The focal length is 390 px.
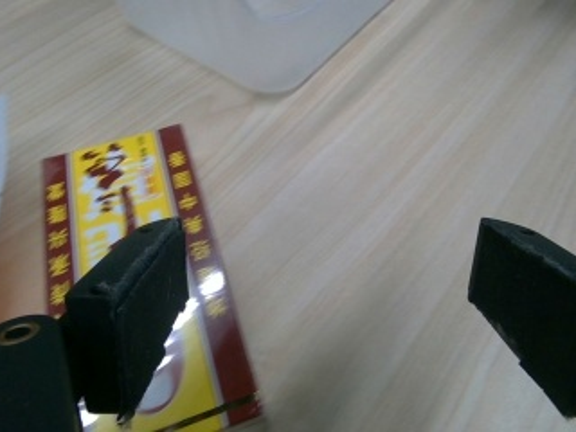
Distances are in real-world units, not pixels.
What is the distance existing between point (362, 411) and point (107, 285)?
0.106 metres

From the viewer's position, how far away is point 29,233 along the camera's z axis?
174mm

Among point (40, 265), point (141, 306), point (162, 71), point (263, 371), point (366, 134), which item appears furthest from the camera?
point (162, 71)

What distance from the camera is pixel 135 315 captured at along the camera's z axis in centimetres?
7.0

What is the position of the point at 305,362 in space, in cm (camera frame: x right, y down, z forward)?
(0.6, 5.4, 14.5)

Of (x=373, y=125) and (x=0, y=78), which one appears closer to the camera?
(x=373, y=125)

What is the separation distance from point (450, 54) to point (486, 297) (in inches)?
7.36

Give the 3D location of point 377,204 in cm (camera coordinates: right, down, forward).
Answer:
(4.1, -0.5, 17.7)

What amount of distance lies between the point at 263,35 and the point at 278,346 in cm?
12.8

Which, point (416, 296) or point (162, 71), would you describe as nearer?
point (416, 296)

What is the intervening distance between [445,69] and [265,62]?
10.8 centimetres

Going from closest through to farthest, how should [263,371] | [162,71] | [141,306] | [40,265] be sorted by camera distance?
1. [141,306]
2. [263,371]
3. [40,265]
4. [162,71]

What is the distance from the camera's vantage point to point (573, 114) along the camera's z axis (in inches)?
7.93

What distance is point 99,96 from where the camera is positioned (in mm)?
215

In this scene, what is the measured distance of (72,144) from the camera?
198mm

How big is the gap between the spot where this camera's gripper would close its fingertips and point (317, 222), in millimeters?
60

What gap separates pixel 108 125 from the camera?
0.671ft

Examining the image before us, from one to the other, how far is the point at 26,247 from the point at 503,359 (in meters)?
0.200

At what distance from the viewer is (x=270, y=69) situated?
0.615ft

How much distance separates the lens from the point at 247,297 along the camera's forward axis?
6.19 inches

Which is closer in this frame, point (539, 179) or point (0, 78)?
point (539, 179)

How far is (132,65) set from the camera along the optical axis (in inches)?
8.91

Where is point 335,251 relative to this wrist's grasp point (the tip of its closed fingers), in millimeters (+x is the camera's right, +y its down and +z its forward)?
(9, 7, 53)

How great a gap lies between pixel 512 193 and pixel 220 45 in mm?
155

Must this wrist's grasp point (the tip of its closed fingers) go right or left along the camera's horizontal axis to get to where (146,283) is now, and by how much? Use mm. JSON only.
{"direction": "left", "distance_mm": 38}

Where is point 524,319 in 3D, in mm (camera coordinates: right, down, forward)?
(47, 20, 75)

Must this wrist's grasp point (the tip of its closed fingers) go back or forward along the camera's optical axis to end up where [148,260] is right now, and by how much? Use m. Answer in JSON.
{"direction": "back", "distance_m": 0.037}
